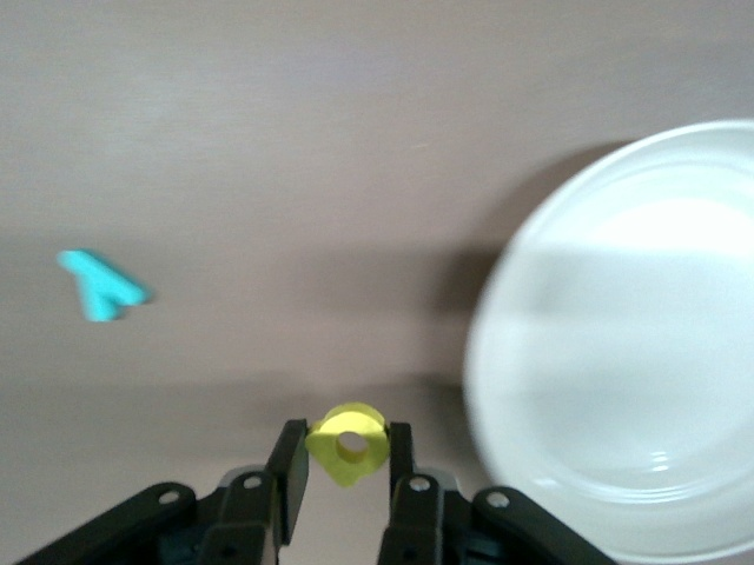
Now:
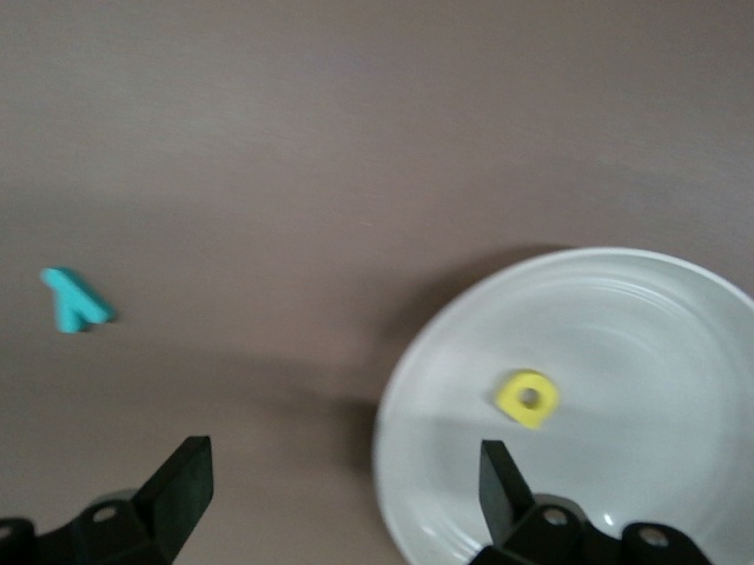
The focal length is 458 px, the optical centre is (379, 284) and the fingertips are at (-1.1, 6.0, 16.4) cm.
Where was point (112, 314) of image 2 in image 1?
[148, 293]
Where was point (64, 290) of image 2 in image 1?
[88, 273]
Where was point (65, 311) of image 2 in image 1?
[93, 297]
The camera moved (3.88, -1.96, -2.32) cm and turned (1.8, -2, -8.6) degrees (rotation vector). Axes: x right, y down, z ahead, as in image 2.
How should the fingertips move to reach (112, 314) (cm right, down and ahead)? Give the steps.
Same point in image 1: (148, 293)
Lens distortion: small
With the camera's turn undone = (148, 293) rotated by (-1.8, 2, 8.6) degrees = (168, 274)
Disparity in x = 168 - 112 = 56 px
Pixels from centre = 168 - 379 = -211 px
Depth = (focal length * move right - pixels from centre * move ahead) / disparity = (458 * 3.88 - (-211) * (-2.32)) / 56 = (1777.04 - 489.52) / 56 = 1287.52 / 56 = 23.0 cm
Right of the camera: about -13.6 cm
Down from the camera: about 1.5 cm
From the fingertips = (right, down, depth) - fingertips = (-13.6, 1.5, 23.0) - (-1.1, 6.0, 16.4) = (-12.5, -4.5, 6.6) cm
Between the fingers? no
